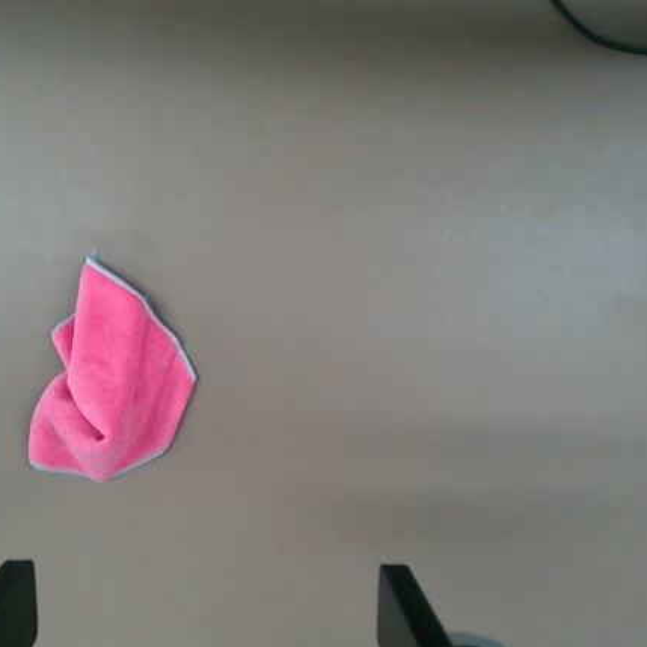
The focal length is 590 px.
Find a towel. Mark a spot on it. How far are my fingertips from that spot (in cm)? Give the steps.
Where the fingertips would meet: at (212, 576), depth: about 16.4 cm
Towel: at (107, 415), depth: about 52.0 cm
Forward = object depth - fingertip depth = 52.0 - 16.4 = 35.6 cm
Right of the fingertips: about -11.7 cm
Down from the fingertips: about -1.4 cm
Total distance = sqrt(forward^2 + right^2 + down^2) = sqrt(35.6^2 + (-11.7)^2 + (-1.4)^2) = 37.5 cm
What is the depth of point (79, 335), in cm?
52.5
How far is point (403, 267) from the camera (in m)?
0.557
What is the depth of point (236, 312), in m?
0.559
